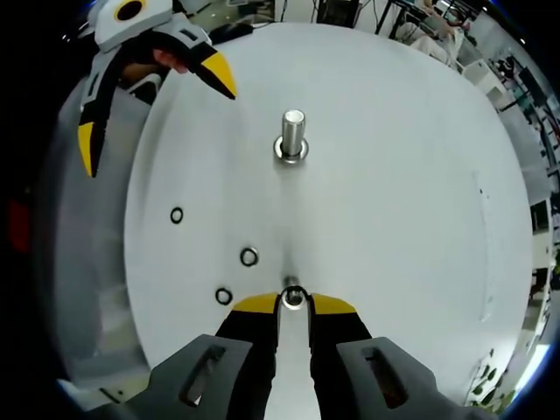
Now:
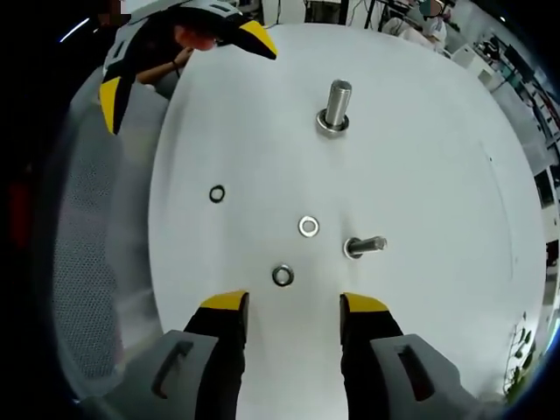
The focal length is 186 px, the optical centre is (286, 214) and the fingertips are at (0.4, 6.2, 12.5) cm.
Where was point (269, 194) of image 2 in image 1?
[218, 222]
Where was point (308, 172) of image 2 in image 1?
[257, 203]
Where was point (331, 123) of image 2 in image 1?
[287, 153]
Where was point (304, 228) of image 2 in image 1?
[244, 258]
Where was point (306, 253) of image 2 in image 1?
[245, 280]
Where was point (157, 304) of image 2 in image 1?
[128, 301]
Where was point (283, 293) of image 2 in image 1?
[226, 309]
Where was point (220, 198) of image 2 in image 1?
[178, 220]
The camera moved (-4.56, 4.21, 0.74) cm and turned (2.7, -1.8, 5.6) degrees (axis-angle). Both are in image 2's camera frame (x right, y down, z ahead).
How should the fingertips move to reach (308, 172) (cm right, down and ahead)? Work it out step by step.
Same point in image 1: (257, 203)
Lens distortion: small
With the camera's turn undone = (257, 203) rotated by (-2.7, 1.8, -5.6) degrees = (262, 214)
Parallax in x = 262 − 308 = -46 px
Pixels from centre = 262 − 286 = -24 px
Depth = (focal length × move right − pixels from centre × move ahead) / parallax = (186 × (-4.56) − (-24) × 0.74) / (-46) = (-848.16 − (-17.76)) / (-46) = -830.4 / (-46) = 18.1 cm
Right of the camera = (x − centre x) × depth / focal length = (308 − 286) × 18.1 / 186 = 2.1 cm
Down from the camera = (y − centre y) × depth / focal length = (172 − 214) × 18.1 / 186 = -4.1 cm
Offset = (right, down, depth) − fingertips = (2.1, -4.1, 18.1) − (0.4, 6.2, 12.5) = (1.7, -10.3, 5.6) cm
If I closed now, would that point be between the fingertips? no
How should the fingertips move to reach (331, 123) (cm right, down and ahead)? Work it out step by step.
Same point in image 1: (287, 153)
Lens distortion: too large to triangulate
Depth ≈ 17.5 cm
Right of the camera ≈ 4.7 cm
Down from the camera ≈ -9.5 cm
Offset = (right, down, depth) − fingertips = (4.7, -9.5, 17.5) − (0.4, 6.2, 12.5) = (4.3, -15.7, 5.0) cm
If I closed now, would that point be between the fingertips? no
